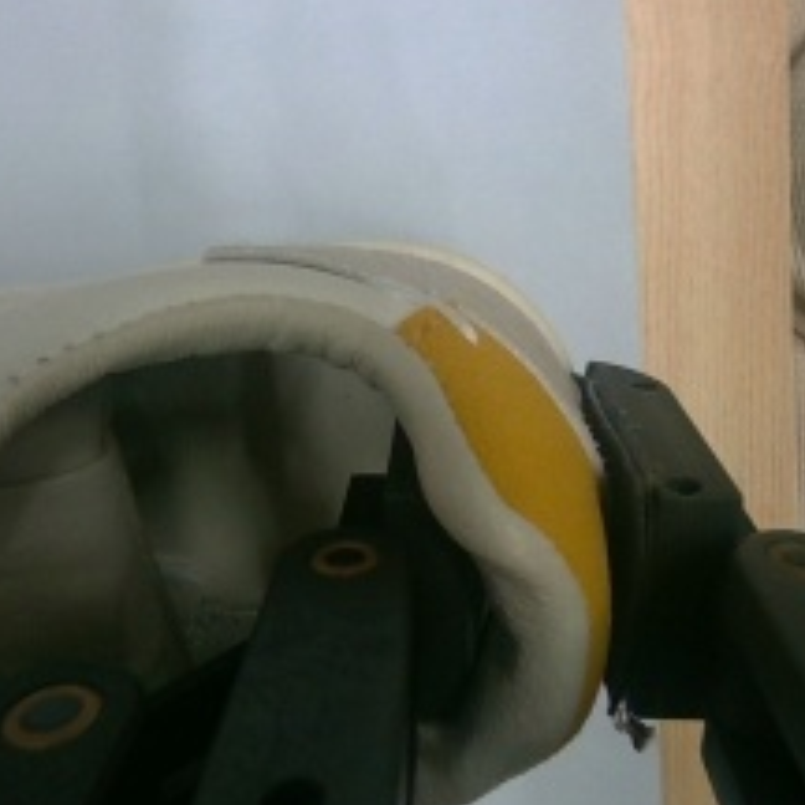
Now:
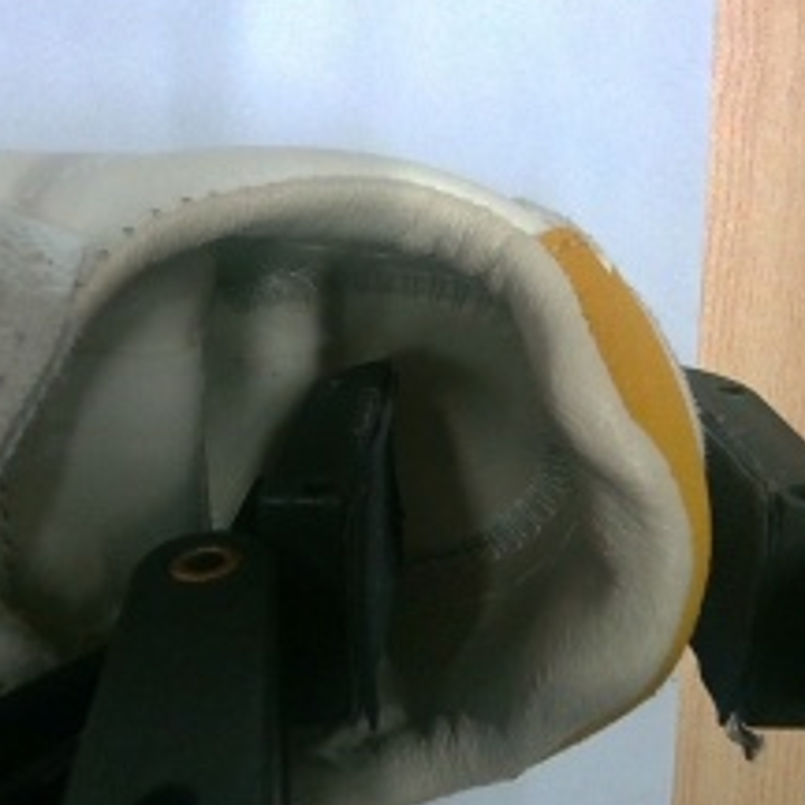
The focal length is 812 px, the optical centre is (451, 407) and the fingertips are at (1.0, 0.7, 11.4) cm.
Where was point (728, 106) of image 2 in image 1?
[651, 110]
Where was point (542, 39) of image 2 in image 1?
[465, 77]
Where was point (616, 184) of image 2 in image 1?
[546, 202]
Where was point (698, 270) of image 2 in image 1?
[636, 265]
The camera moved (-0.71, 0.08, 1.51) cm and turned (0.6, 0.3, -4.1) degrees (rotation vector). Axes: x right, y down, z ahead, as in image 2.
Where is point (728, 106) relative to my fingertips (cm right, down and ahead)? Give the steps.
In image 1: (651, 110)
Lens distortion: small
With the camera's turn undone = (651, 110) rotated by (-0.6, -0.3, 4.1) degrees = (666, 135)
Shift in x = 666 - 728 = -62 px
Pixels from centre = 666 - 451 = 215 px
Depth = (focal length * move right - pixels from centre * move ahead) / shift = (812 * (-0.71) - 215 * 1.51) / (-62) = (-576.52 - 324.65) / (-62) = -901.17 / (-62) = 14.5 cm
Right of the camera = (x - centre x) * depth / focal length = (728 - 451) * 14.5 / 812 = 4.9 cm
Down from the camera = (y - centre y) * depth / focal length = (106 - 407) * 14.5 / 812 = -5.4 cm
From the fingertips = (right, down, depth) - fingertips = (4.9, -5.4, 14.5) - (1.0, 0.7, 11.4) = (3.9, -6.1, 3.1) cm
Between the fingers? no
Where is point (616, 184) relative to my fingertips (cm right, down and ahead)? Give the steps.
In image 1: (546, 202)
Lens distortion: small
With the camera's turn undone = (546, 202) rotated by (-0.6, -0.3, 4.1) degrees = (556, 218)
Shift in x = 556 - 616 = -60 px
Pixels from centre = 556 - 451 = 105 px
Depth = (focal length * move right - pixels from centre * move ahead) / shift = (812 * (-0.71) - 105 * 1.51) / (-60) = (-576.52 - 158.55) / (-60) = -735.07 / (-60) = 12.3 cm
Right of the camera = (x - centre x) * depth / focal length = (616 - 451) * 12.3 / 812 = 2.5 cm
Down from the camera = (y - centre y) * depth / focal length = (184 - 407) * 12.3 / 812 = -3.4 cm
From the fingertips = (right, down, depth) - fingertips = (2.5, -3.4, 12.3) - (1.0, 0.7, 11.4) = (1.5, -4.1, 0.9) cm
Between the fingers? no
